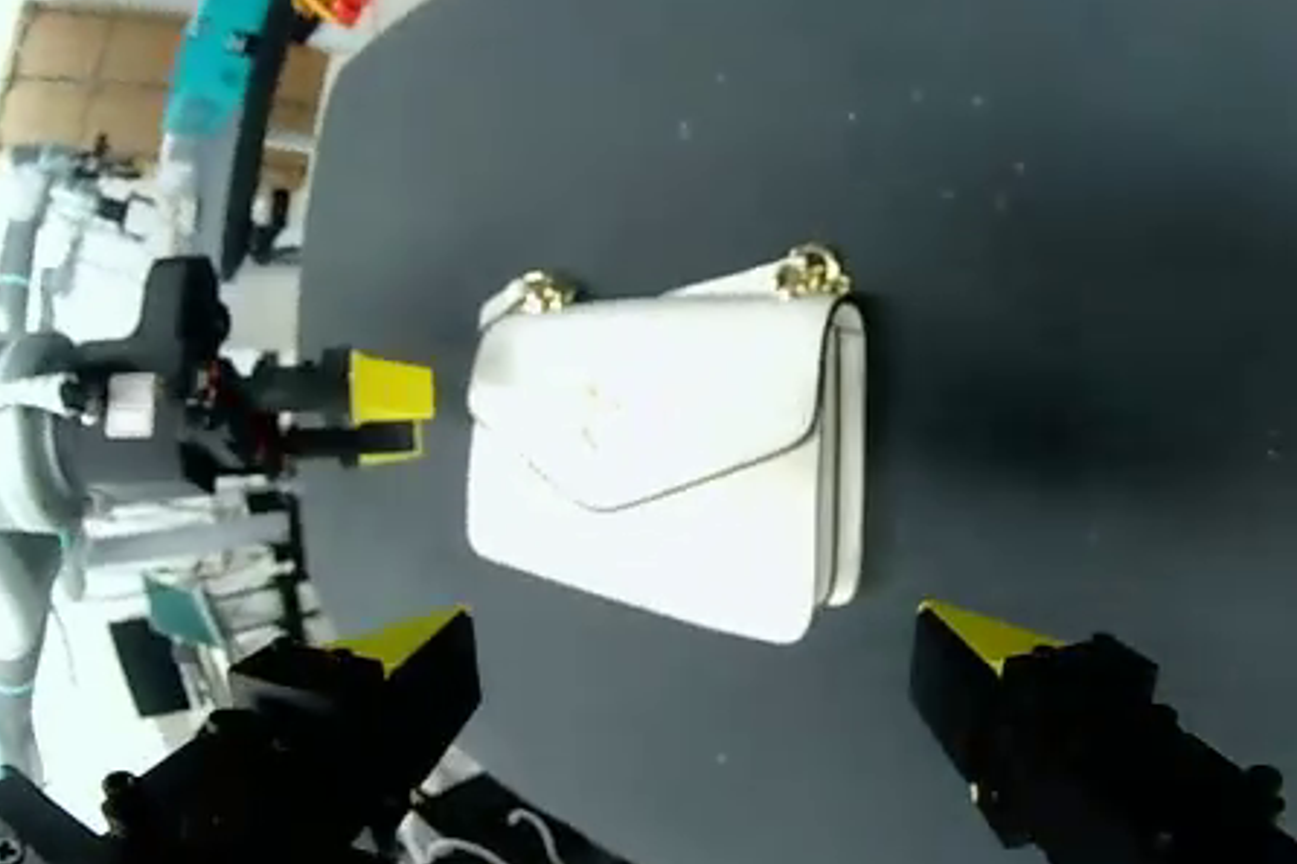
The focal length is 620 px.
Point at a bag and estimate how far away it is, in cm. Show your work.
Position in the image: (664, 458)
Endpoints: (662, 615), (670, 295)
Apparent span = √((670 - 662)² + (615 - 295)²) = 320 px
Real span ≈ 13.8 cm
Distance from the camera = focal length · real span / apparent span = 620 · 13.8 / 320 = 26.7 cm
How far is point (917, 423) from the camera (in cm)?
24.4
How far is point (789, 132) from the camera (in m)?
0.273
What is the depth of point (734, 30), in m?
0.287
